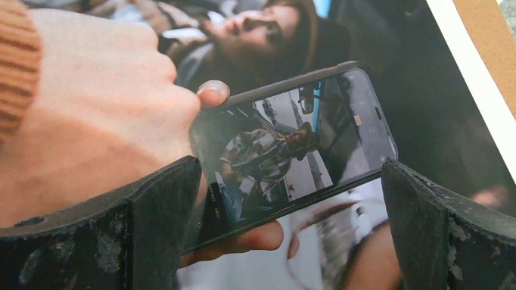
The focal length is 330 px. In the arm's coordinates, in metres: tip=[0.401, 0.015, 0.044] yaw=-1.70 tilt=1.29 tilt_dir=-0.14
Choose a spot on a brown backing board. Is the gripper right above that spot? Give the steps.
Brown backing board: at (505, 54)
Spot straight below the gripper: (288, 175)
Gap right in the image ≈ 0.139 m
Gap up in the image ≈ 0.084 m
Image right, in the arm's axes = (cos(yaw), sin(yaw)) = (cos(-1.70), sin(-1.70)) = (-0.129, -0.992)
Image up, in the arm's axes = (-sin(yaw), cos(yaw)) = (0.992, -0.129)
Move = gap right * image right + gap up * image up = 0.139 * (-0.129, -0.992) + 0.084 * (0.992, -0.129) = (0.065, -0.149) m
Goal = tip + move = (0.401, 0.015) + (0.065, -0.149) = (0.466, -0.134) m
Length of the move = sqrt(0.065^2 + (-0.149)^2) = 0.163 m
Lined up (within 0.02 m)? 0.163 >= 0.02, so no
